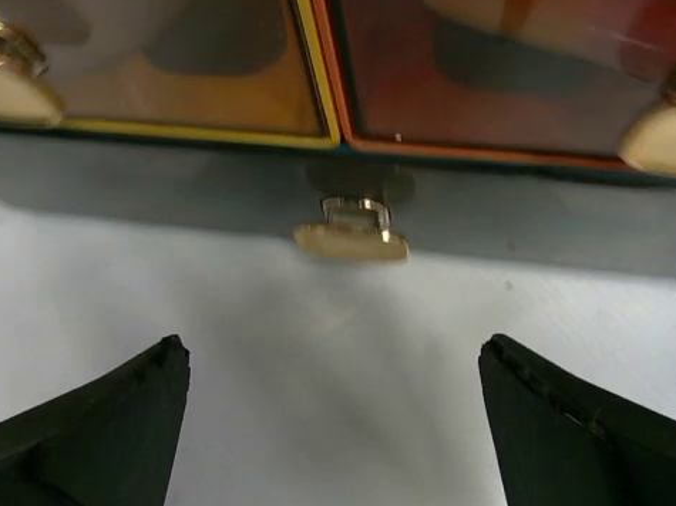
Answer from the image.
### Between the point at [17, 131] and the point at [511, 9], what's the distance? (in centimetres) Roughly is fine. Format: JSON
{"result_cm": 15}

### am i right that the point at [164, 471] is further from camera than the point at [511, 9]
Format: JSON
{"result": true}

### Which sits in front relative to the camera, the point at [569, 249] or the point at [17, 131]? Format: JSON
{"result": "point at [17, 131]"}

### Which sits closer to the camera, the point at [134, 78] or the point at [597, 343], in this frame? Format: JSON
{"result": "point at [134, 78]"}

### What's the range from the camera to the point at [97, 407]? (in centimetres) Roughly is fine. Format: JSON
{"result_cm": 10}

